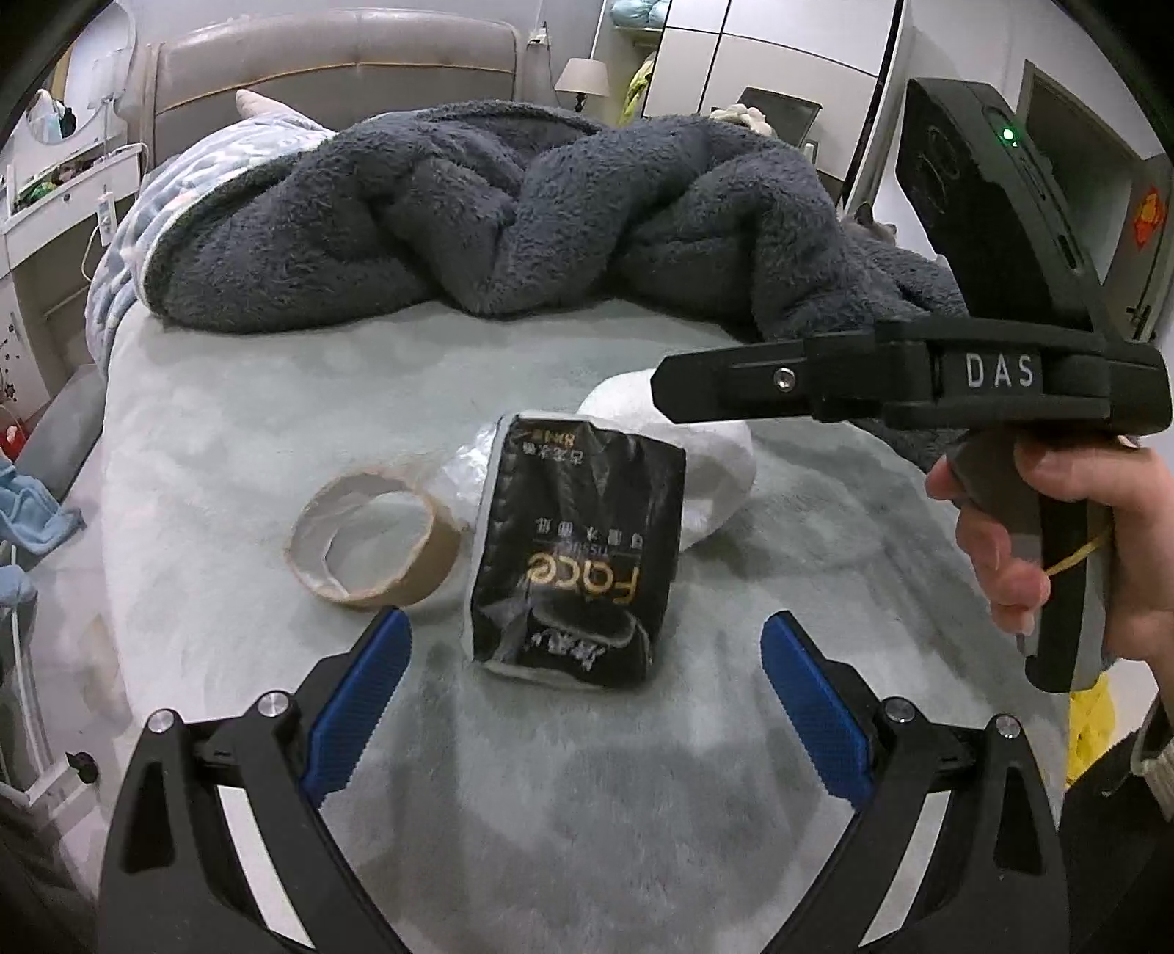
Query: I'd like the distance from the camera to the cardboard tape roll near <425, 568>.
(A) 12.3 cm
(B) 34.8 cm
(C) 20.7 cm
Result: (A)
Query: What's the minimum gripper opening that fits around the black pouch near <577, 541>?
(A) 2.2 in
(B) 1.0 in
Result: (A)
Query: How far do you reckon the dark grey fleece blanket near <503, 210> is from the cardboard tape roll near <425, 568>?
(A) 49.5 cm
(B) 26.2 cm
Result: (B)
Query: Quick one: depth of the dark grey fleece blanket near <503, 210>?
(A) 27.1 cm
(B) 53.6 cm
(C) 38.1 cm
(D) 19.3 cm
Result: (A)
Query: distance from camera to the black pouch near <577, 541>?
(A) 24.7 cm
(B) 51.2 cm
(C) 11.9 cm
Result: (C)
